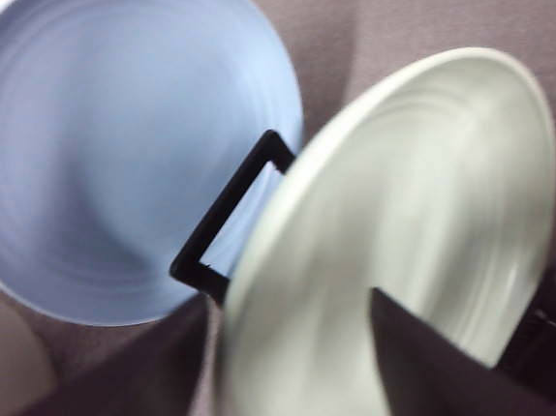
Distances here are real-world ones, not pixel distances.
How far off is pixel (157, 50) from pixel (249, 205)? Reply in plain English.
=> As the crow flies, pixel (249, 205) to pixel (157, 50) is 11.4 cm.
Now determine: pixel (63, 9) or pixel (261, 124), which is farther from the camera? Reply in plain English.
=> Of pixel (63, 9) and pixel (261, 124), the camera is farther from pixel (261, 124).
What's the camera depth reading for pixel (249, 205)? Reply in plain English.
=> Looking through the camera, pixel (249, 205) is about 30.3 cm away.
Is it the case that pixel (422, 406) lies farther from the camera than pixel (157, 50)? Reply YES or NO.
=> NO
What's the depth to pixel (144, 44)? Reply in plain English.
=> The distance between the lens and pixel (144, 44) is 23.9 cm.
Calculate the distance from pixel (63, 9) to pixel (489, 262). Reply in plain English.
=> distance from pixel (63, 9) to pixel (489, 262) is roughly 23.5 cm
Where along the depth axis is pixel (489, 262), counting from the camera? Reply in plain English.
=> Looking through the camera, pixel (489, 262) is about 21.5 cm away.
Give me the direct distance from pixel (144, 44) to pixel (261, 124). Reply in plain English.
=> Pixel (261, 124) lies at a distance from pixel (144, 44) of about 8.6 cm.
